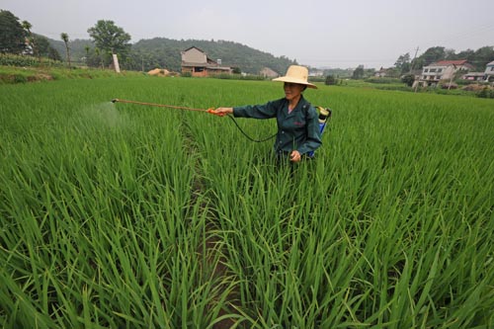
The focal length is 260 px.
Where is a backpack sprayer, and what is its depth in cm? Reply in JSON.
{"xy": [319, 110], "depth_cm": 233.2}
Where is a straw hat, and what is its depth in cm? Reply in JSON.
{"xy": [296, 76], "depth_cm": 219.9}
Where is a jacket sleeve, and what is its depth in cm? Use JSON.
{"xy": [257, 111], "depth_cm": 233.5}
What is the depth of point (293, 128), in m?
2.263
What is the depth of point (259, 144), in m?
2.461
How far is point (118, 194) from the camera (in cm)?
207.7
